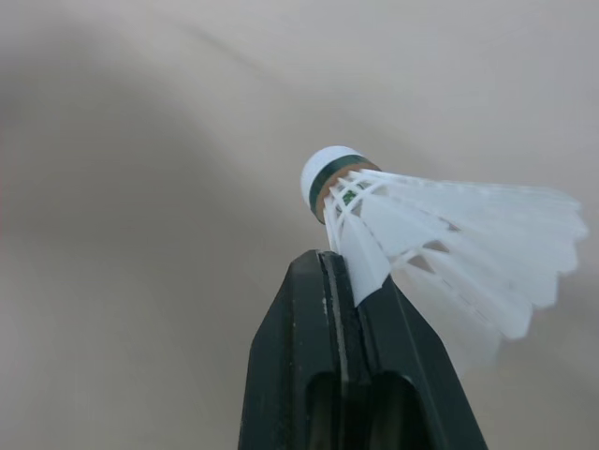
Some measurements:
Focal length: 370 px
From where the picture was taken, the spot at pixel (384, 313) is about 6.4 centimeters away.
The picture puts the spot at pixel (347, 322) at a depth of 6.3 centimeters.
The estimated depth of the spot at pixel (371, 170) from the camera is 11.0 centimeters.
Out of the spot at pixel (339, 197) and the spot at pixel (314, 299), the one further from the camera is the spot at pixel (339, 197).
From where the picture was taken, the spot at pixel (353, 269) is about 7.6 centimeters away.
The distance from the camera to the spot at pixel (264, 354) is 6.2 centimeters.
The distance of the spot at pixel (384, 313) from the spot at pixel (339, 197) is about 4.3 centimeters.
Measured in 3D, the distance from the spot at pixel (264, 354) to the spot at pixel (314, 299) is 1.3 centimeters.
